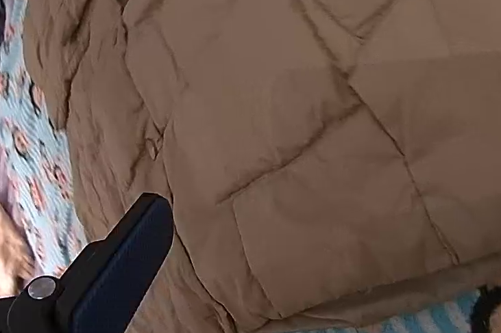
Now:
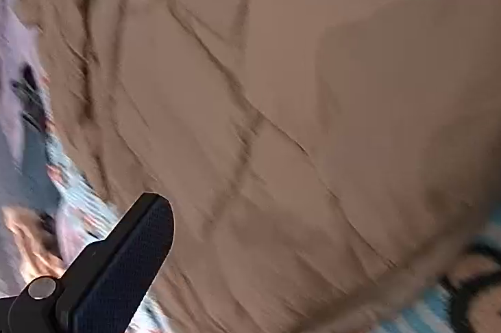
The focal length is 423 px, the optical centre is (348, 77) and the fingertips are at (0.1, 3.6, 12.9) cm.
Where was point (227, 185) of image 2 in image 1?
[279, 159]
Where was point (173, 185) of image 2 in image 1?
[195, 144]
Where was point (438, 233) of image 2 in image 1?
out of view
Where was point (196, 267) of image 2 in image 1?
[203, 232]
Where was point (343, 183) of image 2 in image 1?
[445, 187]
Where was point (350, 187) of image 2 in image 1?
[452, 192]
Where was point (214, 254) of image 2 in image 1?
[231, 221]
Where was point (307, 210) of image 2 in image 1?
[377, 201]
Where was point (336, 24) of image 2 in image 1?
[490, 51]
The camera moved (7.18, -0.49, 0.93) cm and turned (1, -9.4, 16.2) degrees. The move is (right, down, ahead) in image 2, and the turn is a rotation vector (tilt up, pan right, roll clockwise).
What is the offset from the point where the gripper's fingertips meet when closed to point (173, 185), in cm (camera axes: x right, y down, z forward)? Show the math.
Match in image 1: (195, 144)
Lens distortion: too large to triangulate
Depth by eye ~ 23.6 cm
Right of the camera ~ -10.7 cm
Down from the camera ~ 6.6 cm
Offset = (right, down, depth) - fingertips = (-10.7, 6.6, 23.6) - (0.1, 3.6, 12.9) = (-10.8, 3.0, 10.7) cm
Between the fingers? no
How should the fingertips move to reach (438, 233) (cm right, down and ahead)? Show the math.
Match in image 1: out of view, so can't triangulate
Depth by eye ~ 11.5 cm
Right of the camera ~ 2.6 cm
Down from the camera ~ 4.5 cm
Offset = (right, down, depth) - fingertips = (2.6, 4.5, 11.5) - (0.1, 3.6, 12.9) = (2.5, 0.9, -1.4) cm
Between the fingers? maybe
